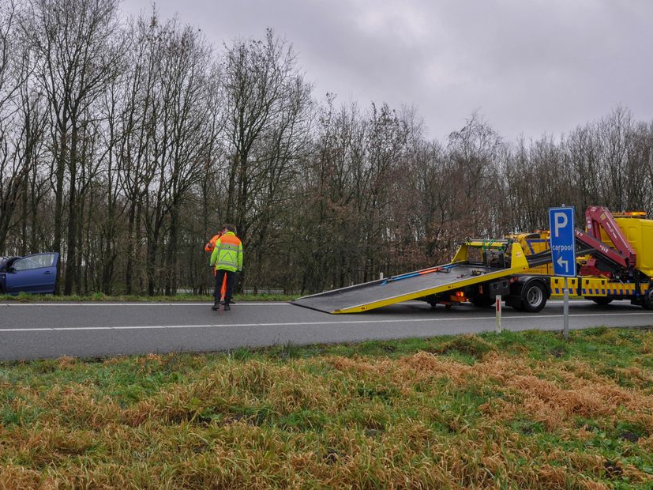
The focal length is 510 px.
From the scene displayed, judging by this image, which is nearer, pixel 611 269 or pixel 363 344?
pixel 363 344

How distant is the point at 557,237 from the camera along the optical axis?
8.88m

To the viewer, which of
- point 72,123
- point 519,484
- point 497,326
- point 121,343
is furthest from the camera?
point 72,123

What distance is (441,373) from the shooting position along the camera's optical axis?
551 cm

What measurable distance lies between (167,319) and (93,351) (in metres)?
2.60

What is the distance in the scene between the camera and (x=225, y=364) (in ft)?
16.2

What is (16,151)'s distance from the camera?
23.7 meters

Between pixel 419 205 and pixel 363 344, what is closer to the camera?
pixel 363 344

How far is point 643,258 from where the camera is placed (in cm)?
1634

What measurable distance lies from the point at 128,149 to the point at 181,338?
18.5m

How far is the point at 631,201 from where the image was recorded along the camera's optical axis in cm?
4193

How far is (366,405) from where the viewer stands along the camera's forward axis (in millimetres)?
4179

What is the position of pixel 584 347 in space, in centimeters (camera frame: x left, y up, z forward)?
(-392, -156, 808)

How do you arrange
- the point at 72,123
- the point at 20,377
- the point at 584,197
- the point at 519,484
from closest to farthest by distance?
the point at 519,484 → the point at 20,377 → the point at 72,123 → the point at 584,197

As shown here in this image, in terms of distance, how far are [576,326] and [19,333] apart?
10.6 metres

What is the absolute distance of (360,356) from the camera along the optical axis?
6.29 metres

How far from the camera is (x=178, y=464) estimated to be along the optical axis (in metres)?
2.94

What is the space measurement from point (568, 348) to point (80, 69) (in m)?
21.2

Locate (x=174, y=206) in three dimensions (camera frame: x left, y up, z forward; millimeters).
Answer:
(7445, 1871, 24258)

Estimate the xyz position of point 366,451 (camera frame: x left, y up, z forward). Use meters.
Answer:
(-0.25, -1.31, 3.25)

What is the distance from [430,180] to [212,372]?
30.1 meters

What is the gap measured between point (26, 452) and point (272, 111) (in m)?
23.2

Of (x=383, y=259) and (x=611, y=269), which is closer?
(x=611, y=269)
